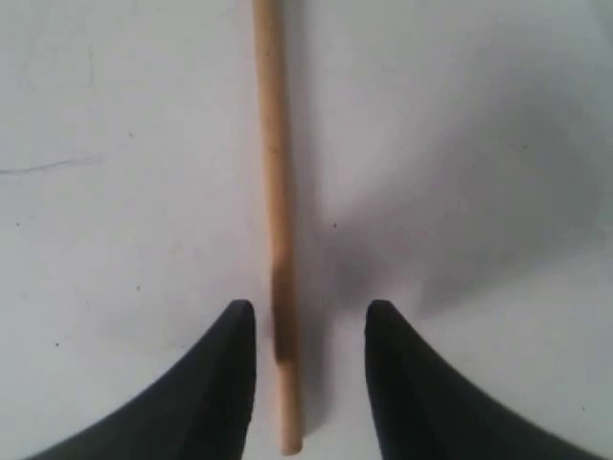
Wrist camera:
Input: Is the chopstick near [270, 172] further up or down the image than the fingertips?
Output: The chopstick near [270, 172] is further up in the image.
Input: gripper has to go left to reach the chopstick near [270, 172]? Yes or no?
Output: Yes.
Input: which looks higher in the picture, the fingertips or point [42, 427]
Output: In the picture, the fingertips appear higher than point [42, 427].
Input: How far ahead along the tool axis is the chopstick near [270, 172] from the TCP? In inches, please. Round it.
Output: 1 inch from the fingertips.
